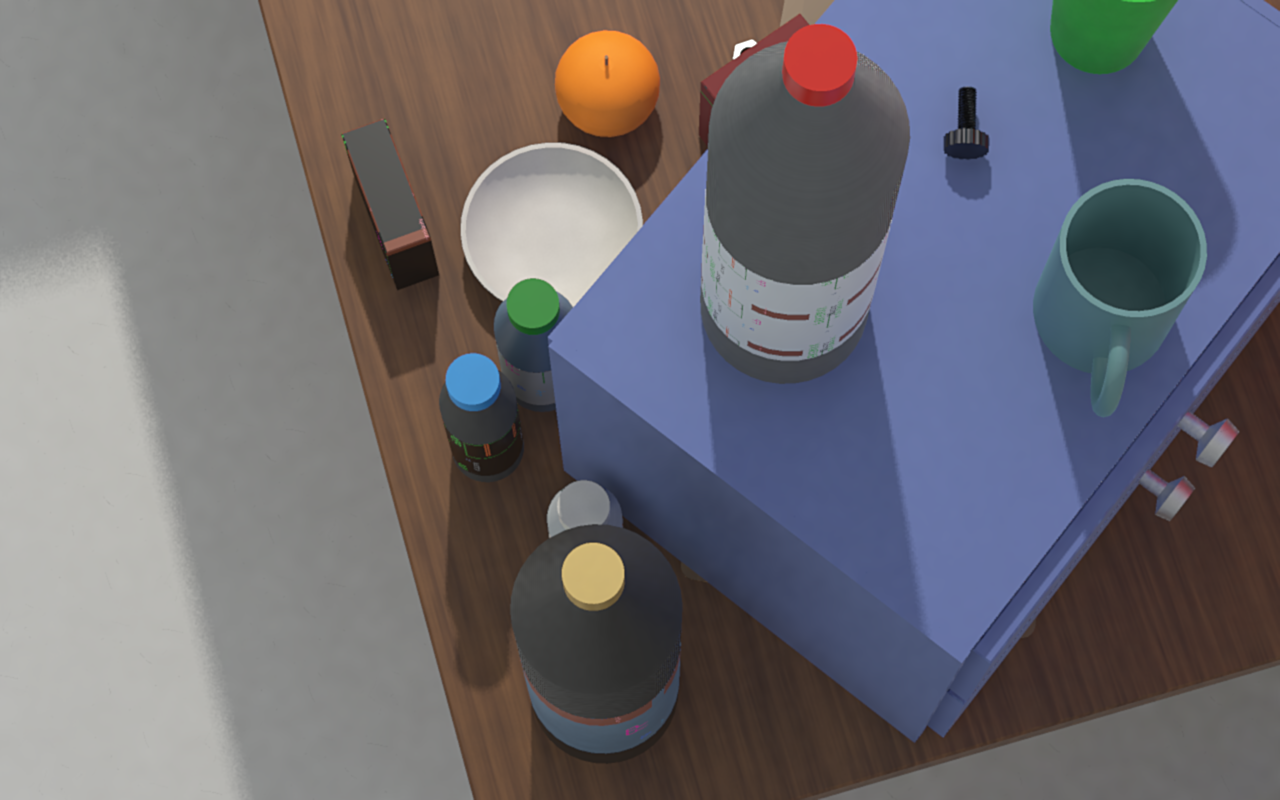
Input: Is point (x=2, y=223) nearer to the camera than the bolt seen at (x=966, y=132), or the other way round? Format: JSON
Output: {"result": "bolt seen at (x=966, y=132)"}
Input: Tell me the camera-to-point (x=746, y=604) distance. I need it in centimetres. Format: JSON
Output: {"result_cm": 155}
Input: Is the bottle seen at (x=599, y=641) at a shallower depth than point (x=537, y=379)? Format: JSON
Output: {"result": true}
